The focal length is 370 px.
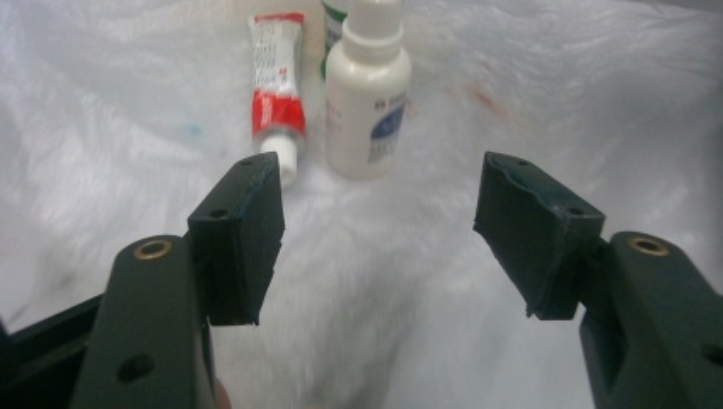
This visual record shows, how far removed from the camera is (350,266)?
0.452ft

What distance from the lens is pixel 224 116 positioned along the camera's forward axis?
0.17 metres

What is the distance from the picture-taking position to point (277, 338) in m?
0.12

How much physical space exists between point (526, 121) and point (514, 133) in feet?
0.04

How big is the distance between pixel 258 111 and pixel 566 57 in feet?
0.65

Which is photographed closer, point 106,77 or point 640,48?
point 106,77

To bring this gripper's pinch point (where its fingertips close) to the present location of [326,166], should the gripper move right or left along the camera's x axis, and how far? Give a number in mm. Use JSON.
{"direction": "left", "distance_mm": 20}

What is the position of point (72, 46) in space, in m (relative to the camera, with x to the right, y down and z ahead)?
(-0.146, -0.080, 0.185)

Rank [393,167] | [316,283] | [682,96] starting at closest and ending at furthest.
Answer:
[316,283] < [393,167] < [682,96]

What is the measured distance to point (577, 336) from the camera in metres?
0.13

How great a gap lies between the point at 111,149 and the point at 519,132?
0.622 ft

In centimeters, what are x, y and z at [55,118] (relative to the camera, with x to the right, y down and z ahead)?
(-13.4, -3.8, 16.1)

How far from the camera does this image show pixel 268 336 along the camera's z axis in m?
0.12

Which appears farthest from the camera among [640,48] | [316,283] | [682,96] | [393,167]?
[640,48]

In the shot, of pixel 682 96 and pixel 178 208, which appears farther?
pixel 682 96

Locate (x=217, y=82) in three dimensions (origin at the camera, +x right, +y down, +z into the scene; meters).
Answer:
(-0.073, -0.062, 0.185)

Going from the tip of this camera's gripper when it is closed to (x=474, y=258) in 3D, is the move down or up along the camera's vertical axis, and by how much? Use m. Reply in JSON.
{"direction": "down", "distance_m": 0.025}

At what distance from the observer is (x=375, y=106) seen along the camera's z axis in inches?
5.13

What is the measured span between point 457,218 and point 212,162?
10.6cm

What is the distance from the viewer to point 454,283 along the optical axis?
138mm

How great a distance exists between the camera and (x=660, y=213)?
0.550 feet

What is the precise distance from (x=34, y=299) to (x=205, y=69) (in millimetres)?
125

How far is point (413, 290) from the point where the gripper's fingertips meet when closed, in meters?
0.05

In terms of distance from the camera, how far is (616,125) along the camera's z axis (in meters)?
0.20

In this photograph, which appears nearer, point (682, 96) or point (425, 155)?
point (425, 155)

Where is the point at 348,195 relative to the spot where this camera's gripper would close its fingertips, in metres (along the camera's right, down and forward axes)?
(-0.010, 0.000, 0.048)

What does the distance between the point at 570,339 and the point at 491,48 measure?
0.576 feet
